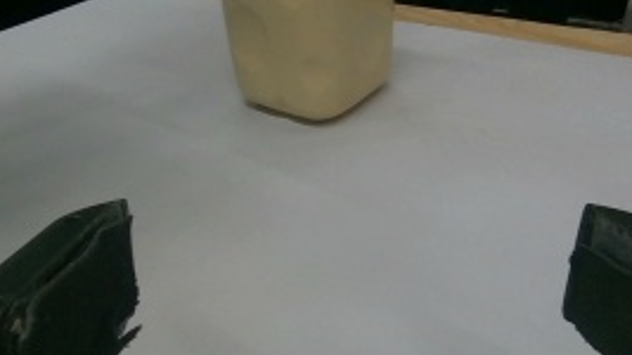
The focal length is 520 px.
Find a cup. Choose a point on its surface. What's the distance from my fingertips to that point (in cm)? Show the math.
Where the fingertips would meet: pixel (338, 230), depth ~ 11.2 cm
Cup: pixel (311, 15), depth ~ 26.5 cm
Ahead = object depth - fingertip depth = 26.5 - 11.2 = 15.3 cm
Right of the fingertips ~ -0.2 cm
Down from the fingertips ~ -10.2 cm
Total distance = sqrt(ahead**2 + right**2 + down**2) = sqrt(15.3**2 + (-0.2)**2 + (-10.2)**2) = 18.4 cm
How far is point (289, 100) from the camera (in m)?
0.306
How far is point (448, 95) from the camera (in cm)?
32.7
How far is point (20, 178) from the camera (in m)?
0.299
